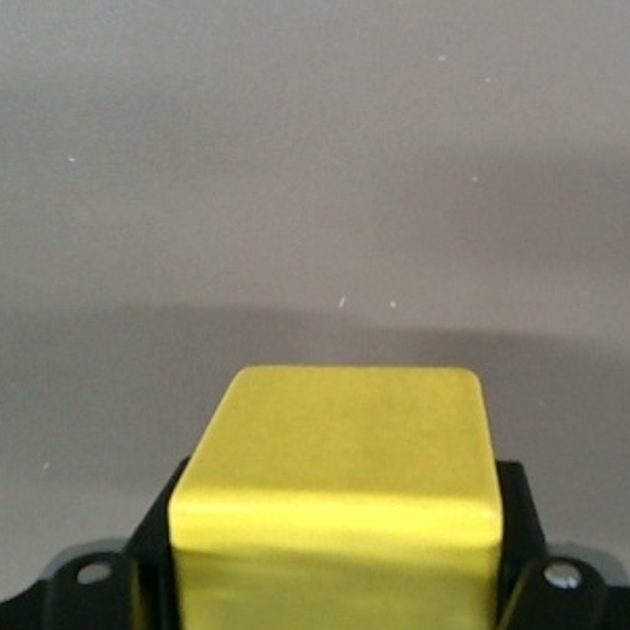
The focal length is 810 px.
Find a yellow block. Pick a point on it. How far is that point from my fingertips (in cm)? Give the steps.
Where the fingertips would meet: pixel (356, 505), depth: about 16.4 cm
Yellow block: pixel (336, 501), depth: about 12.2 cm
Ahead = object depth - fingertip depth = 12.2 - 16.4 = -4.2 cm
Right of the fingertips: about 0.0 cm
Down from the fingertips: about -1.6 cm
Distance = sqrt(ahead^2 + right^2 + down^2) = sqrt((-4.2)^2 + 0.0^2 + (-1.6)^2) = 4.5 cm
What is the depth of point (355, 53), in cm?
20.5
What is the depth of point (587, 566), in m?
0.115
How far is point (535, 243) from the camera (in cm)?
21.5
